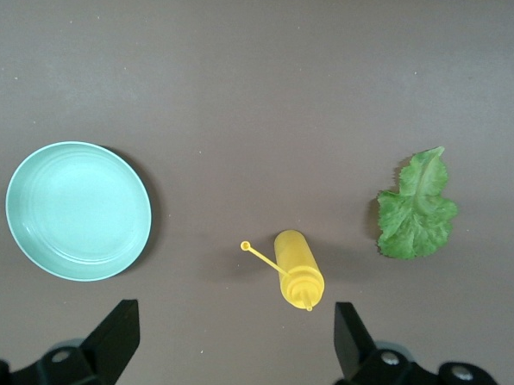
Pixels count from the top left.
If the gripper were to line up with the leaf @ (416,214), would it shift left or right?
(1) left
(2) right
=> (2) right
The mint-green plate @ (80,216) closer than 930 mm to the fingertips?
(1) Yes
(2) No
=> (1) Yes
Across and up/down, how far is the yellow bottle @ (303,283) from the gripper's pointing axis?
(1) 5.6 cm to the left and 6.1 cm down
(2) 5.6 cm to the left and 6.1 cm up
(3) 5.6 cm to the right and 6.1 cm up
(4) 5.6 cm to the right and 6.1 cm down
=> (4) 5.6 cm to the right and 6.1 cm down
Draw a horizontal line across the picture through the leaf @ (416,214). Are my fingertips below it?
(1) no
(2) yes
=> (2) yes
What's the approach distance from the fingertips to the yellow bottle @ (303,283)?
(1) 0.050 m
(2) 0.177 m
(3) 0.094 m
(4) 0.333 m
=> (2) 0.177 m
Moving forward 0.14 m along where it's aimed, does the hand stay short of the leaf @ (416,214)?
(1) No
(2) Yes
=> (2) Yes
